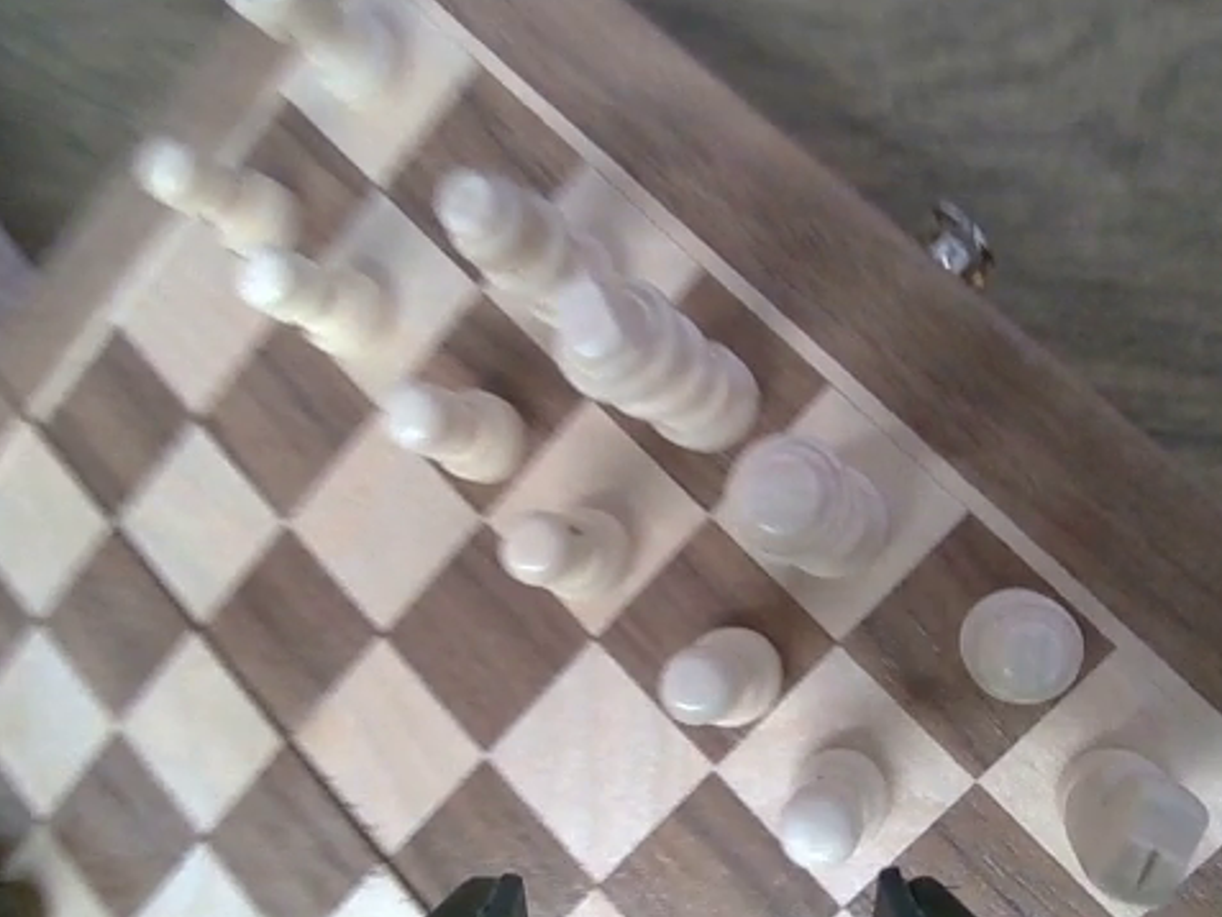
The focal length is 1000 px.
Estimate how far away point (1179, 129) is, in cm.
17.4
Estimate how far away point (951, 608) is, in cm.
15.9
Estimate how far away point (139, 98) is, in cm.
24.0
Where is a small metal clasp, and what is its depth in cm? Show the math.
Position in the image: (967, 242)
Edges: (934, 219), (988, 273)
Apparent span = √((988 − 934)² + (273 − 219)²) = 76 px
Real span ≈ 1.3 cm
Depth = focal length × real span / apparent span = 1000 × 1.3 / 76 = 17.1 cm
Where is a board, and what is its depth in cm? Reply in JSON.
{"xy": [613, 759], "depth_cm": 17.4}
